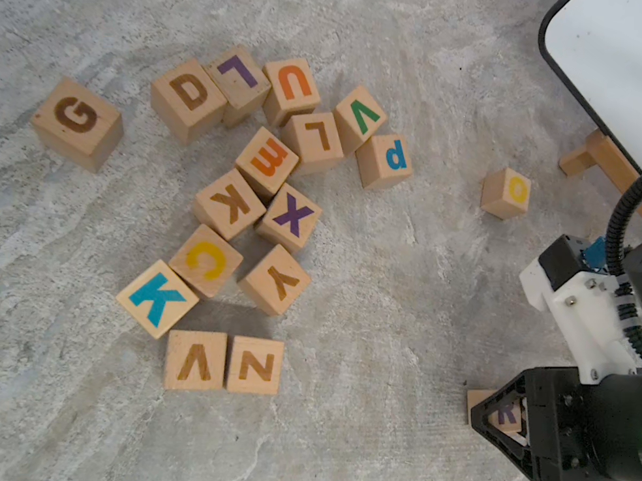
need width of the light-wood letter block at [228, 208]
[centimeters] 3.3 centimeters.
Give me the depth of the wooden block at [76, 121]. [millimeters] 227 millimeters.
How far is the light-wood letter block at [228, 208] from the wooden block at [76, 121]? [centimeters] 8.4 centimeters.
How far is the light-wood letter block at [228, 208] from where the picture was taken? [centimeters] 25.7 centimeters.
